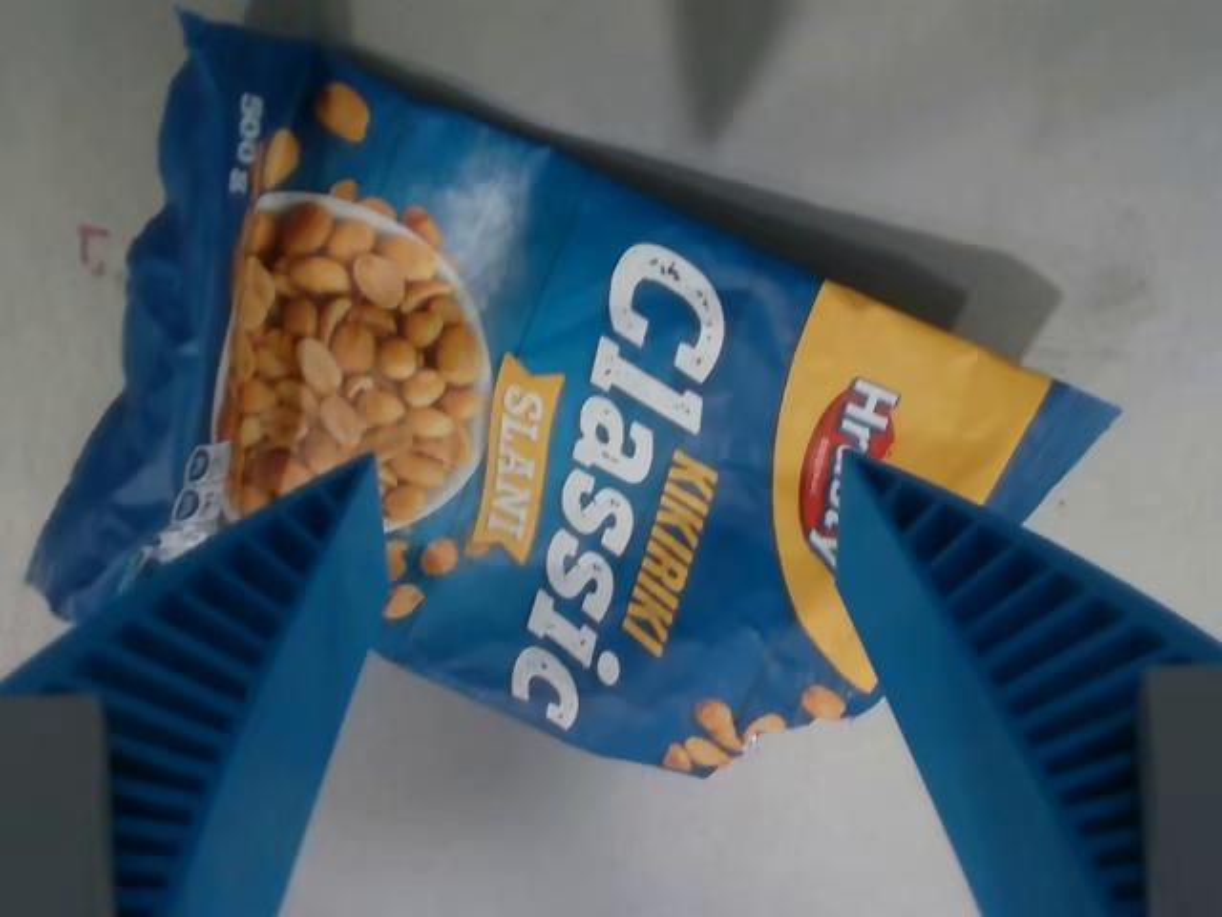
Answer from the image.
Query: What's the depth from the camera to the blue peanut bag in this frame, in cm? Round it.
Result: 28 cm
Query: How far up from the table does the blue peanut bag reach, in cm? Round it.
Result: 4 cm
